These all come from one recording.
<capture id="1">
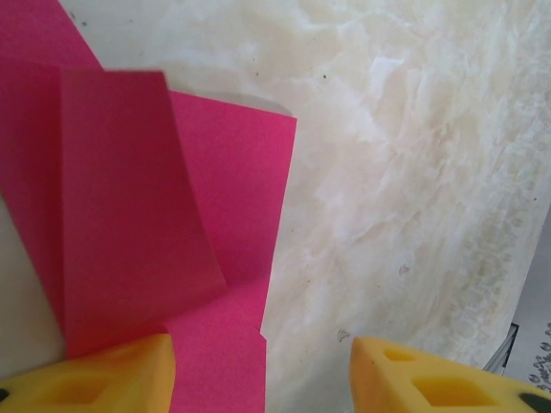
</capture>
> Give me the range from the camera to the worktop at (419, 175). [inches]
7.0 in, roughly.
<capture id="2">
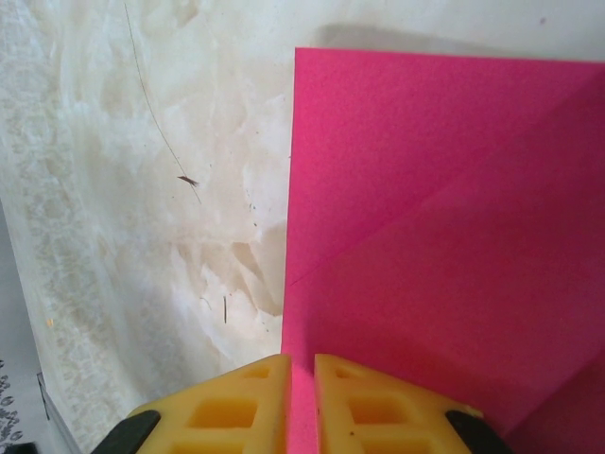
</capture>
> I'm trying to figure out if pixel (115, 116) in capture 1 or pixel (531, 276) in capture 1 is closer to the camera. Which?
That would be pixel (115, 116) in capture 1.
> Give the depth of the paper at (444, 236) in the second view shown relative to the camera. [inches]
Approximately 2.5 in.
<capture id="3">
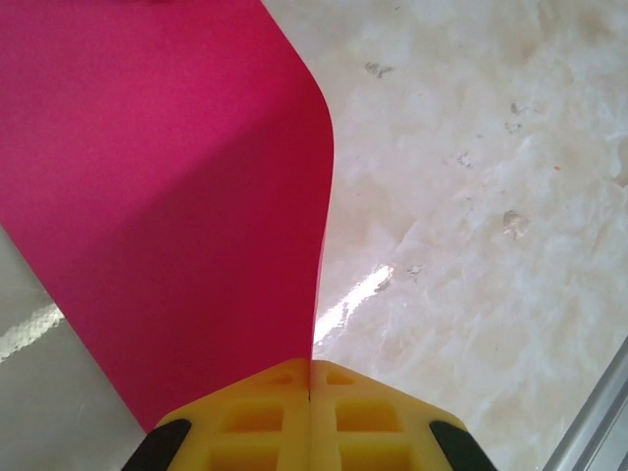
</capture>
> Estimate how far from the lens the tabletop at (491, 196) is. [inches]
Depth: 6.9 in.
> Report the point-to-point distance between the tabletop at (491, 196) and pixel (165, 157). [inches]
Close to 5.5 in.
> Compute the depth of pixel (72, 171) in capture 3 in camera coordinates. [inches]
Maybe 4.2 in.
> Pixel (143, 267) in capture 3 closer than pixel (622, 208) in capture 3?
Yes
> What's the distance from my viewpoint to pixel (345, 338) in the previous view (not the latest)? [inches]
Close to 3.3 in.
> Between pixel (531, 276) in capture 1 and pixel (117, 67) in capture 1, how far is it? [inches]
Estimated: 25.9 in.
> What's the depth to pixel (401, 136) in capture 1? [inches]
Roughly 6.1 in.
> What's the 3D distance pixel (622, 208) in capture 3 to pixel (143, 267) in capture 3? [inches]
Straight line: 9.9 in.
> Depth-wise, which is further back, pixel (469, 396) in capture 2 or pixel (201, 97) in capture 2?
It would be pixel (201, 97) in capture 2.
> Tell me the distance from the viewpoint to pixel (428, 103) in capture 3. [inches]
Close to 6.4 in.
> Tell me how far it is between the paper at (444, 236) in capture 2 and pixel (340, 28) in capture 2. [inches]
1.7 in
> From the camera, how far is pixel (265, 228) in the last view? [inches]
5.1 in or so.
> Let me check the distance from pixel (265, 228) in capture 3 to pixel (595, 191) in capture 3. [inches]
The distance is about 7.5 in.
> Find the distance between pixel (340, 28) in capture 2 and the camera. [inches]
Estimated at 2.8 in.
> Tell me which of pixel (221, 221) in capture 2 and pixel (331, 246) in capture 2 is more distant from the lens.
Probably pixel (221, 221) in capture 2.
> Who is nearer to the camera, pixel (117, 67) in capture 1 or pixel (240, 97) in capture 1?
Pixel (117, 67) in capture 1 is closest.
